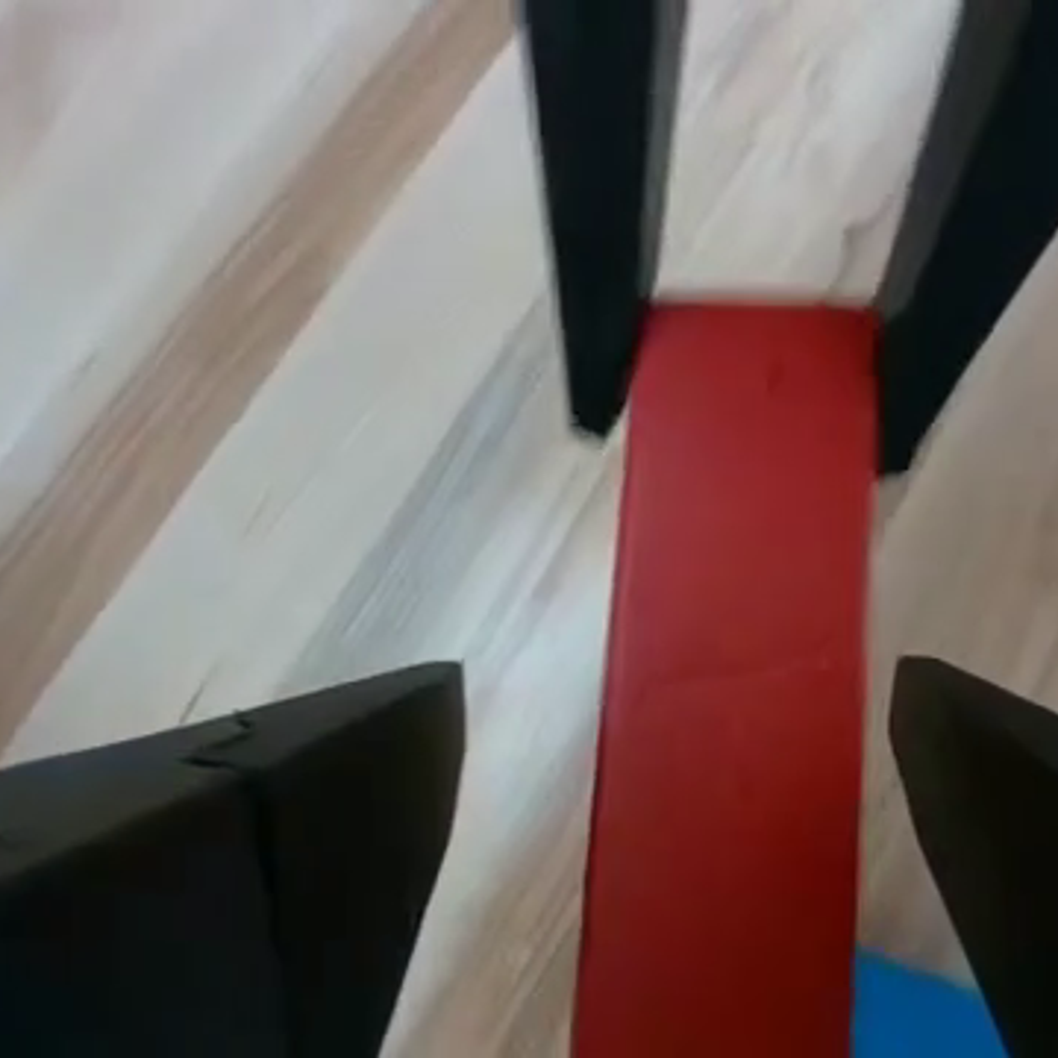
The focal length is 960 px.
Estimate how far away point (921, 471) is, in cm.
18.6
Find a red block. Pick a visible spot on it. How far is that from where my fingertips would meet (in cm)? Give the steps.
Where the fingertips would meet: at (677, 706), depth ≈ 11.0 cm
Red block: at (727, 803), depth ≈ 8.8 cm
Forward = object depth − fingertip depth = 8.8 − 11.0 = -2.2 cm
Right of the fingertips ≈ 0.3 cm
Down from the fingertips ≈ 0.5 cm
Total distance = √(forward² + right² + down²) = √((-2.2)² + 0.3² + 0.5²) = 2.3 cm
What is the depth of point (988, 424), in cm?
18.7
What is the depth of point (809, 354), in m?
0.096
